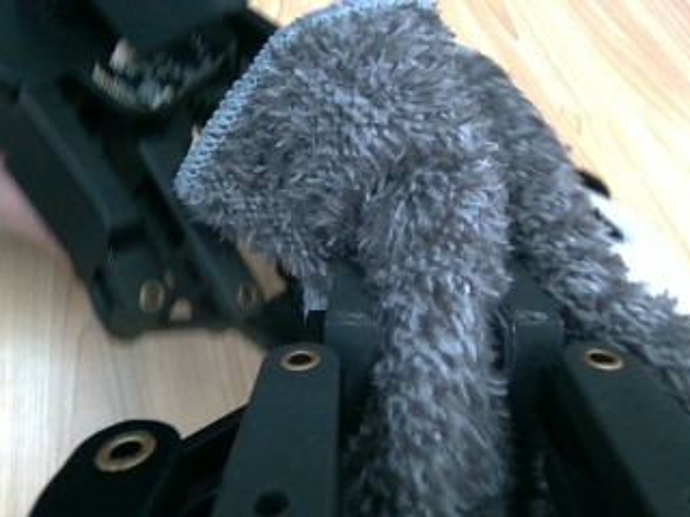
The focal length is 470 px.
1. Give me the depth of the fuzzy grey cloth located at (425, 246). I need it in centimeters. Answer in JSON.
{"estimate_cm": 8.3}
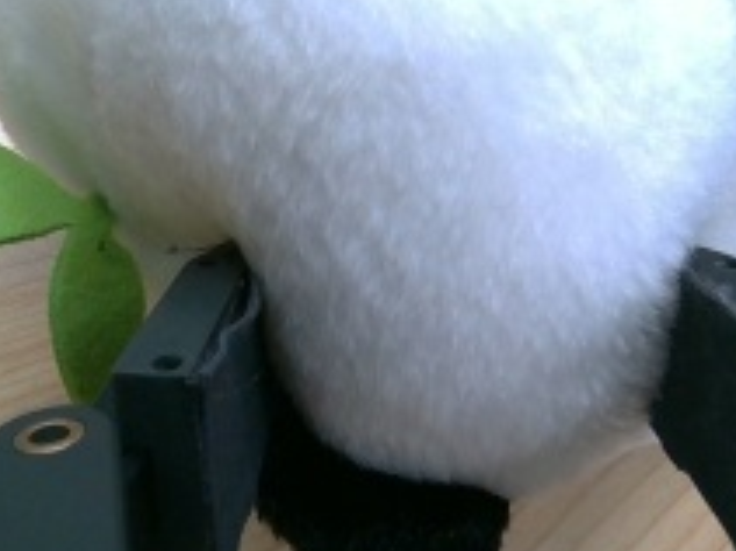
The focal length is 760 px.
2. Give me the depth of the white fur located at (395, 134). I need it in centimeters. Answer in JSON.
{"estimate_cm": 8.7}
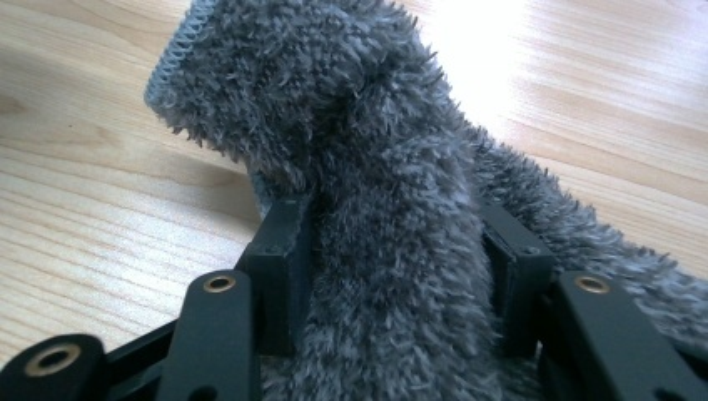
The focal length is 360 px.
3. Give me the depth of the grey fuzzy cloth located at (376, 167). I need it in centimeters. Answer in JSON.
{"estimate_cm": 8.5}
